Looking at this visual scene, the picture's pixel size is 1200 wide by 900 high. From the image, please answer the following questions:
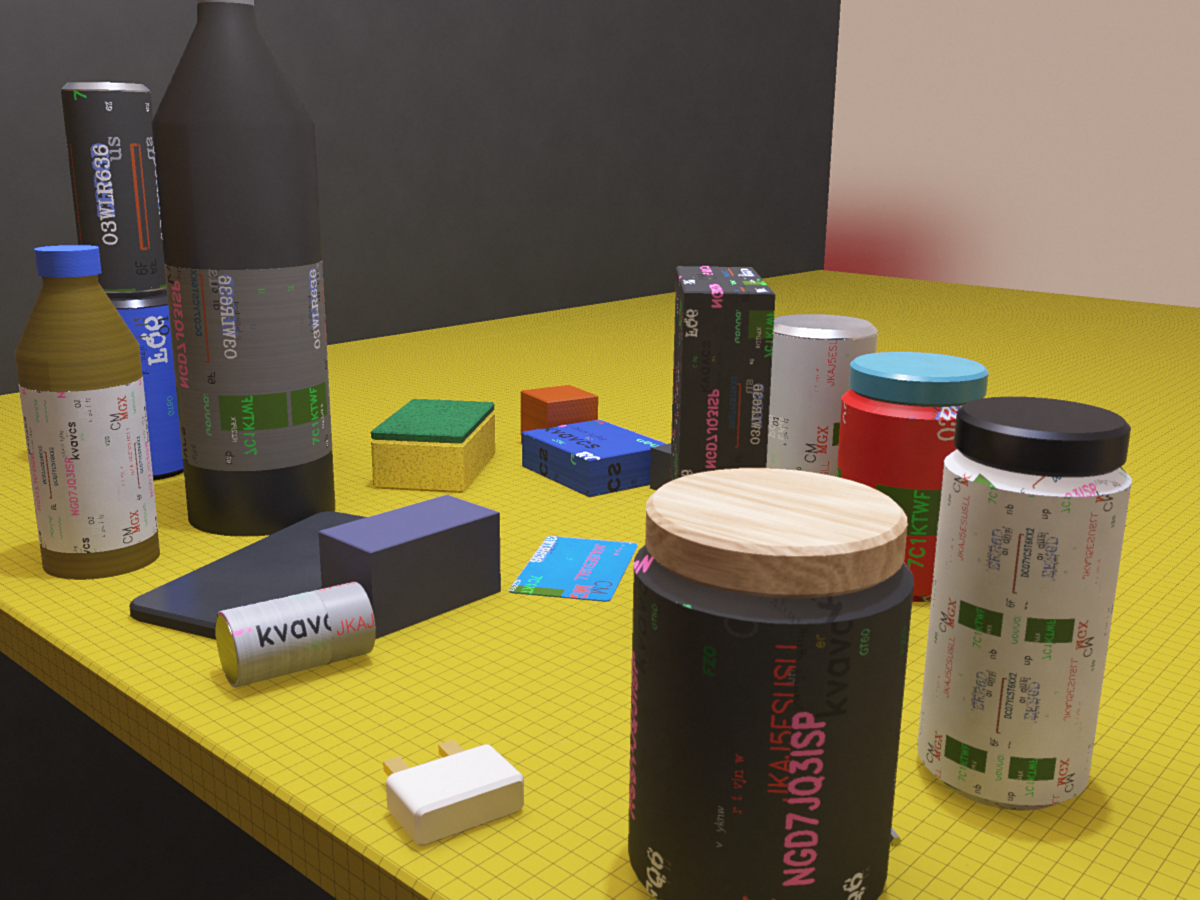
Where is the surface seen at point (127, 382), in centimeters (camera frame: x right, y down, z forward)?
(-24.5, -3.5, 59.1)

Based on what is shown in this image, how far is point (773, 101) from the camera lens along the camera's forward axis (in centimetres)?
179.2

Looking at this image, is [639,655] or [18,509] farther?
[18,509]

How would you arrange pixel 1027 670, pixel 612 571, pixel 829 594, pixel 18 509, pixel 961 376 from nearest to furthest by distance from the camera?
pixel 829 594, pixel 1027 670, pixel 961 376, pixel 612 571, pixel 18 509

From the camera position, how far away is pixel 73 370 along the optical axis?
22.44 inches

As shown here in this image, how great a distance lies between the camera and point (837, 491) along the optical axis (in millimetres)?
349

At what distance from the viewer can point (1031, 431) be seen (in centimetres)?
36.7

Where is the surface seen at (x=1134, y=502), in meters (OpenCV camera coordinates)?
(0.350, 0.034, 0.745)

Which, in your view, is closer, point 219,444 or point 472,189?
point 219,444

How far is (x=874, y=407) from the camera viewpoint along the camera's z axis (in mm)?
563

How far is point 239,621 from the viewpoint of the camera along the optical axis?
1.562ft

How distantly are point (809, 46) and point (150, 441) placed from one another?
141.2 cm

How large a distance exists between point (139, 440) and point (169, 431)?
167 mm

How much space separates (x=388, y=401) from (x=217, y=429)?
352 mm

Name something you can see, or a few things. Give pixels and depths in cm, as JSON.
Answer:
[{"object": "plug", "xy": [452, 792], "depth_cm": 38.4}, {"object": "jar", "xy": [767, 687], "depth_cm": 30.8}]

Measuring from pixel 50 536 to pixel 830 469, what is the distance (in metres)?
0.43

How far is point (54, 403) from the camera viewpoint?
0.57m

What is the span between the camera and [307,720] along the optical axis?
45.9cm
